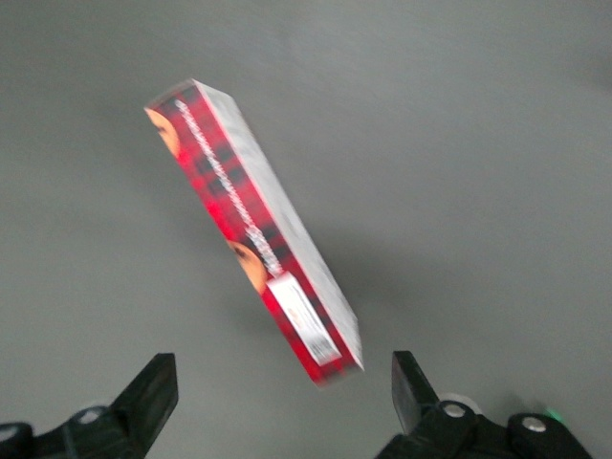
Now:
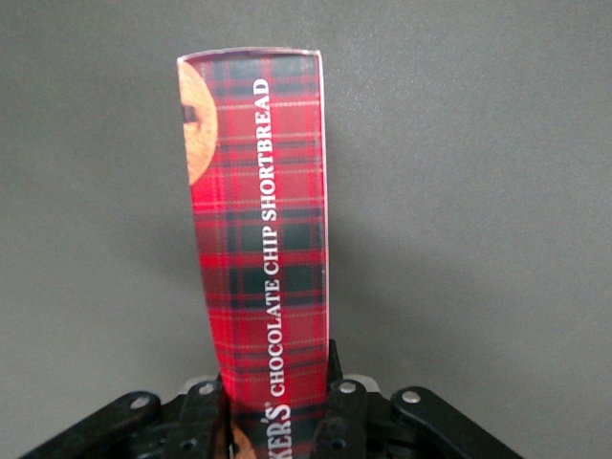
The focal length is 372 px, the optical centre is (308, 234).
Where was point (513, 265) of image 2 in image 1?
[401, 160]
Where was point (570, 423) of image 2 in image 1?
[446, 251]
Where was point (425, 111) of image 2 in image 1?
[339, 74]
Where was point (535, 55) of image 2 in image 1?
[397, 35]
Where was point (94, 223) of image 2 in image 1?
[154, 163]
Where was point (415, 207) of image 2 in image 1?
[341, 132]
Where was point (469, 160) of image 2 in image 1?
[368, 100]
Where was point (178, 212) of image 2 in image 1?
hidden
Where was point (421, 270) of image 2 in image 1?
[349, 169]
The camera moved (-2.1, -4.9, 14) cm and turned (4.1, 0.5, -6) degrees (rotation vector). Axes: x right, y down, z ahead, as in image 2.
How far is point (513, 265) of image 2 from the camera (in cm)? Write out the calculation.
Same point in image 1: (401, 160)
Lens distortion: small
With the camera's turn undone = (401, 160) rotated by (-4.1, -0.5, 6) degrees = (402, 197)
Parallax in x = 402 − 513 = -111 px
Pixels from centre = 402 − 308 = 94 px
Depth = (focal length × move right − pixels from centre × move ahead) / parallax = (372 × (-2.1) − 94 × 14) / (-111) = (-781.2 − 1316) / (-111) = -2097.2 / (-111) = 18.9 cm
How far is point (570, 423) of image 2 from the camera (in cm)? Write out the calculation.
Same point in image 1: (446, 251)
Lens distortion: small
With the camera's turn undone = (446, 251) rotated by (-4.1, -0.5, 6) degrees = (439, 292)
Parallax in x = 439 − 570 = -131 px
Pixels from centre = 439 − 308 = 131 px
Depth = (focal length × move right − pixels from centre × move ahead) / parallax = (372 × (-2.1) − 131 × 14) / (-131) = (-781.2 − 1834) / (-131) = -2615.2 / (-131) = 20.0 cm
